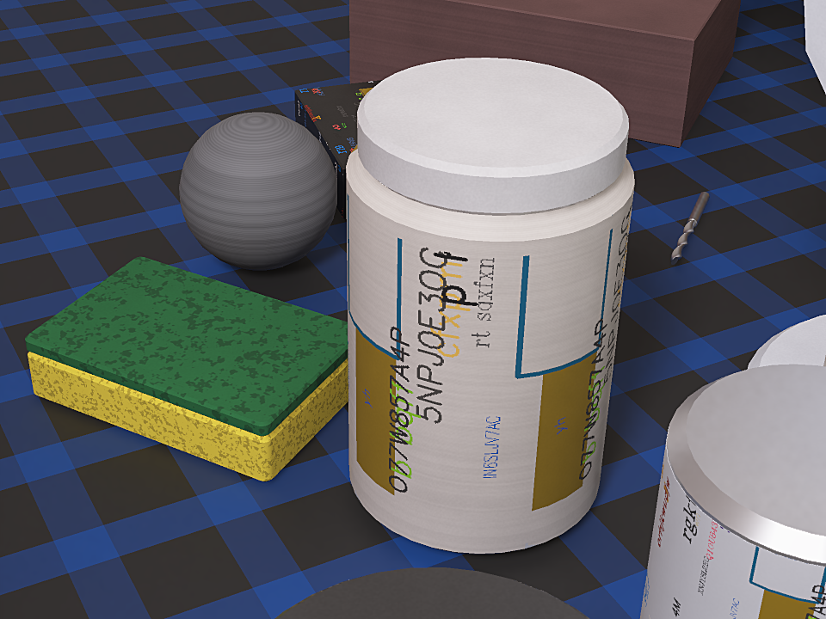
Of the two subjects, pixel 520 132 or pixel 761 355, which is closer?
pixel 520 132

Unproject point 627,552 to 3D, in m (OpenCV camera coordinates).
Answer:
(0.070, 0.080, 0.455)

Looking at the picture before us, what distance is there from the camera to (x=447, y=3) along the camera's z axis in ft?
2.342

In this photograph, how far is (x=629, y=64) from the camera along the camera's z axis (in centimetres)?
69.2

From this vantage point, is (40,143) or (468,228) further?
(40,143)

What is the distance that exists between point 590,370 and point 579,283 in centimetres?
3.6

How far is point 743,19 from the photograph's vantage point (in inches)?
33.74

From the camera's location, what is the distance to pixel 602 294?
409mm

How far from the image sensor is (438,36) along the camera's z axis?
0.726 meters

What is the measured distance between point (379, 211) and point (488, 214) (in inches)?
1.27

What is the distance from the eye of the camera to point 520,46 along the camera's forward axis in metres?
0.710

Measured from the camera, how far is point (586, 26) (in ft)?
2.266

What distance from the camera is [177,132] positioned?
2.331 ft

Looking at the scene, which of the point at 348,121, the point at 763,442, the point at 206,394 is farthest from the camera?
the point at 348,121

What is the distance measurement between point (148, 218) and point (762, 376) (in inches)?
14.12

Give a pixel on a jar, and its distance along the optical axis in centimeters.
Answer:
(483, 299), 39.2 centimeters

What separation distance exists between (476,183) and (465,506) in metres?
0.112

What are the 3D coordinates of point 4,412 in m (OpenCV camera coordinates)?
(-0.151, 0.038, 0.512)
